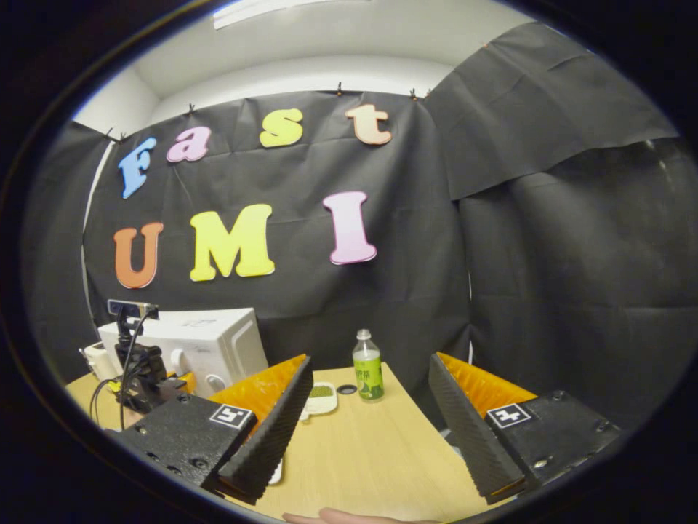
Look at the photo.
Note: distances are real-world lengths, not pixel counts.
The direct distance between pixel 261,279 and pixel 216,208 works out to 380 mm.
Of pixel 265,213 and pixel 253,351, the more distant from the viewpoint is pixel 265,213.
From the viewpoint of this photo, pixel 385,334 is 806 mm away.
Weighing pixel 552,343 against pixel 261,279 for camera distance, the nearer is pixel 552,343.
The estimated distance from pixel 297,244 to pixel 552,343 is 910 mm.
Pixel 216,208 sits 798 mm from the camera.
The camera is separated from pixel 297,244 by 816 mm.
